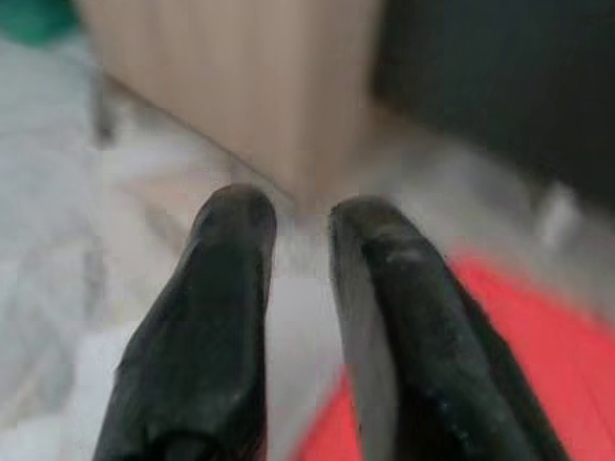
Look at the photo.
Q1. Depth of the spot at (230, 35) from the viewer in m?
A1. Roughly 0.749 m.

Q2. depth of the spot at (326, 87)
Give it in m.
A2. Roughly 0.867 m.

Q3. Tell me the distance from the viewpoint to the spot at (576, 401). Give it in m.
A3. Roughly 0.416 m.

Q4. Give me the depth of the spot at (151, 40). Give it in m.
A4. Roughly 0.865 m.

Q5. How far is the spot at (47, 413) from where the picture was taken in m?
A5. Roughly 0.813 m.

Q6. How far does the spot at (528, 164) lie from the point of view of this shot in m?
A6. Roughly 0.860 m.

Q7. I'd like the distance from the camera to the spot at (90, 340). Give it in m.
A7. Roughly 0.877 m.

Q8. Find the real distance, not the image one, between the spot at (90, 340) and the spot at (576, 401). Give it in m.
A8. Roughly 0.729 m.

